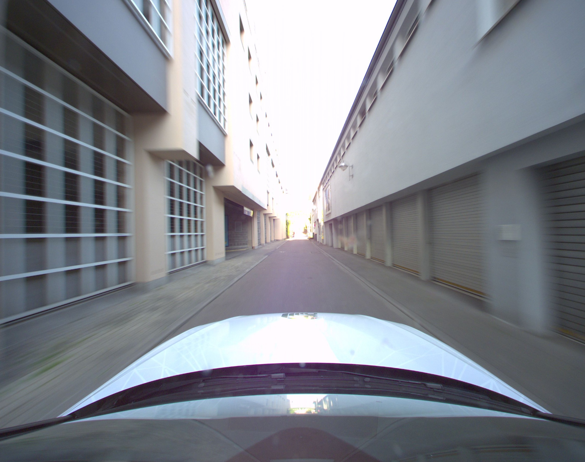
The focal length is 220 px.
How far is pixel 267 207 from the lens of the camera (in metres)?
20.8

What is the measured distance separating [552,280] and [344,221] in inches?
554

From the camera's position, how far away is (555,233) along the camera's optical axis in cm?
305

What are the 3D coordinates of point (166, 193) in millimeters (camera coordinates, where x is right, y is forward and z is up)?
(-3893, 6539, 1079)

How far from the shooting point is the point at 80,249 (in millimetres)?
4382

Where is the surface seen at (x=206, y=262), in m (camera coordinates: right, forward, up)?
(-4.16, 10.10, -1.49)

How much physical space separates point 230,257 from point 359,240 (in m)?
7.98

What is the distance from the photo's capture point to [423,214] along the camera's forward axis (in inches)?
252

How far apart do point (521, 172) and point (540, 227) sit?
83 cm

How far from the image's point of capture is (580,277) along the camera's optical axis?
2.78 metres

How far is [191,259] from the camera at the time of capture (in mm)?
8780

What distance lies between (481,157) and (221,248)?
409 inches

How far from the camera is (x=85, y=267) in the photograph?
4.41 m

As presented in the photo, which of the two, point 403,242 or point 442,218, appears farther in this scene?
point 403,242

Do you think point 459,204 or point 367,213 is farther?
point 367,213

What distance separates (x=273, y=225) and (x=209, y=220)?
24546 millimetres

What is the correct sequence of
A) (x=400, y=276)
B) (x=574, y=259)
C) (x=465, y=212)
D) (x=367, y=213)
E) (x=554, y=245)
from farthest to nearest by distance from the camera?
1. (x=367, y=213)
2. (x=400, y=276)
3. (x=465, y=212)
4. (x=554, y=245)
5. (x=574, y=259)

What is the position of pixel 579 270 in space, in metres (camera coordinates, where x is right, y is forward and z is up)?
(3.62, 2.80, -0.51)

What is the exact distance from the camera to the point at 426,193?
6.40 meters

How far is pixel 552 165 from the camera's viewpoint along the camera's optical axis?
121 inches

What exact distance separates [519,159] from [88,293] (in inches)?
309

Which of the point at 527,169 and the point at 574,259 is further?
the point at 527,169

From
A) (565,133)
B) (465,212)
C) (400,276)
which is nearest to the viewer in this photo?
(565,133)
